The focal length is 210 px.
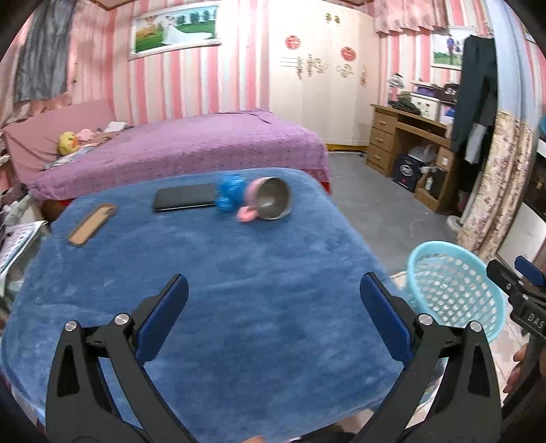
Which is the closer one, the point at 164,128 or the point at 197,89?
the point at 164,128

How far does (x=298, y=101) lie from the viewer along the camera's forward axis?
87.31 inches

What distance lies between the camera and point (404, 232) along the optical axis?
46.85 inches

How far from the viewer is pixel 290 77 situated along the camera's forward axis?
80.30 inches

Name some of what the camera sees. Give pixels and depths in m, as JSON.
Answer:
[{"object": "purple bed", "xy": [191, 150], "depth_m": 0.987}]

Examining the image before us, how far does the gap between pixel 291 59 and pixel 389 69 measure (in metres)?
1.387

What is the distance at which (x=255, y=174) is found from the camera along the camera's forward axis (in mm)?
541

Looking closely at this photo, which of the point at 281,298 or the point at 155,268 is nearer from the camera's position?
the point at 281,298

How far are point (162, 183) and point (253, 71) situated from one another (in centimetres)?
270.1

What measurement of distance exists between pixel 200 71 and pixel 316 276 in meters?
3.003

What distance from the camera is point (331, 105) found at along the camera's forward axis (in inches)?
91.54

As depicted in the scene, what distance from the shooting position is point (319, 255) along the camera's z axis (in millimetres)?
317

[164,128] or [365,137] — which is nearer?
[164,128]

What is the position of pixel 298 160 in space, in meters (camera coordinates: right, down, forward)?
(0.142, -0.312, 1.130)

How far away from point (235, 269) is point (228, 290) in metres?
0.039

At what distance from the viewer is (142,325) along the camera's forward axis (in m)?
0.061

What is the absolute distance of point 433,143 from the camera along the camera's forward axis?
1.416 metres

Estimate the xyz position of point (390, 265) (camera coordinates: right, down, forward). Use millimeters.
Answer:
(616, 254, 958)
